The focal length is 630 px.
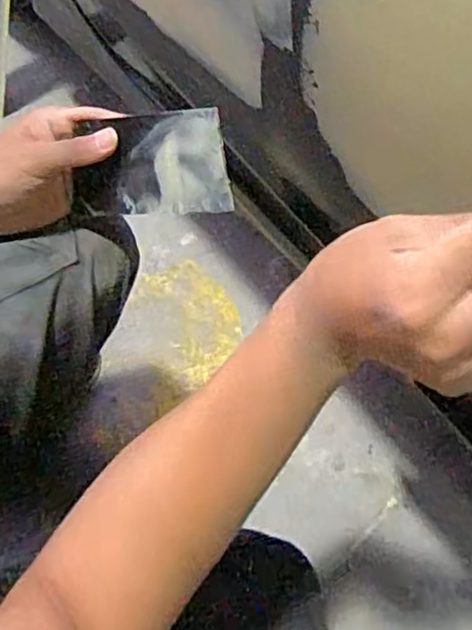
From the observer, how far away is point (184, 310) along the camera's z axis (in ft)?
3.031

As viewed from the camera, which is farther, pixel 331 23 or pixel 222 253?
pixel 222 253

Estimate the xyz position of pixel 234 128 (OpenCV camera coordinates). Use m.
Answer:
(-0.001, -0.180, 0.581)

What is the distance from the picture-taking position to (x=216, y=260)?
95.2 cm

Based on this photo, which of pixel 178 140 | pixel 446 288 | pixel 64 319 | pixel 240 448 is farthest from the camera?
pixel 64 319

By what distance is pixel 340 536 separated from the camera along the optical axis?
2.743ft

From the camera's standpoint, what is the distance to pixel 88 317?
49.5 cm

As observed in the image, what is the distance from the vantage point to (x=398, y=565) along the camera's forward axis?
858 millimetres

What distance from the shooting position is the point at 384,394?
864mm

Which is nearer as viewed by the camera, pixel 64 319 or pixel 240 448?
pixel 240 448

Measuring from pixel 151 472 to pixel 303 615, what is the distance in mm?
297

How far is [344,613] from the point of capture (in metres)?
0.841

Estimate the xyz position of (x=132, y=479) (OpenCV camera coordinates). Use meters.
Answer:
(-0.059, 0.088, 0.385)

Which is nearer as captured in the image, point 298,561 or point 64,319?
point 64,319

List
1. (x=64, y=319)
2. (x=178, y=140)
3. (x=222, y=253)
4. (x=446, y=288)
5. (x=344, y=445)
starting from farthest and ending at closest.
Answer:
(x=222, y=253), (x=344, y=445), (x=64, y=319), (x=178, y=140), (x=446, y=288)

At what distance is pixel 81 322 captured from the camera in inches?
19.50

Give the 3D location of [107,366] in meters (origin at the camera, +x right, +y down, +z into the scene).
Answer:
(-0.181, 0.063, 0.915)

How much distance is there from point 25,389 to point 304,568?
31.3 cm

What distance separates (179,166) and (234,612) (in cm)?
39.3

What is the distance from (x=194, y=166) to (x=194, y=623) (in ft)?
1.293

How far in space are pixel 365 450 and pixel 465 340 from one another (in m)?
0.608

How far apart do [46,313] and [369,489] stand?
535 mm

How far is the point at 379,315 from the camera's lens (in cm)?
29.3
